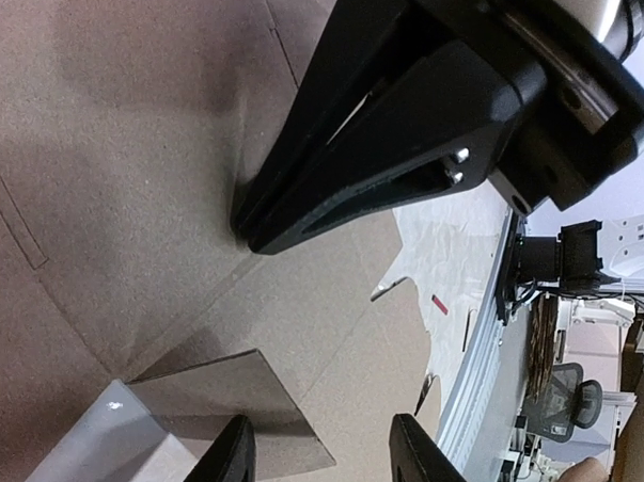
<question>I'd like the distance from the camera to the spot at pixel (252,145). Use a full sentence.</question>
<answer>The spot at pixel (252,145) appears at a camera distance of 12.1 cm.</answer>
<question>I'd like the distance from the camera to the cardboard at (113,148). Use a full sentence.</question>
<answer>The cardboard at (113,148) appears at a camera distance of 8.3 cm.</answer>
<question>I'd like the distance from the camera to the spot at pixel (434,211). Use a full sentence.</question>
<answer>The spot at pixel (434,211) appears at a camera distance of 24.8 cm.</answer>
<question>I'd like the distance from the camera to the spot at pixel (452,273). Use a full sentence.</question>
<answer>The spot at pixel (452,273) appears at a camera distance of 28.2 cm.</answer>
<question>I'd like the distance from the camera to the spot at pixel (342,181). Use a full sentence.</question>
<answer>The spot at pixel (342,181) appears at a camera distance of 8.8 cm.</answer>
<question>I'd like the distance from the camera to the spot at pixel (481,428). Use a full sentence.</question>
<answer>The spot at pixel (481,428) appears at a camera distance of 40.7 cm.</answer>
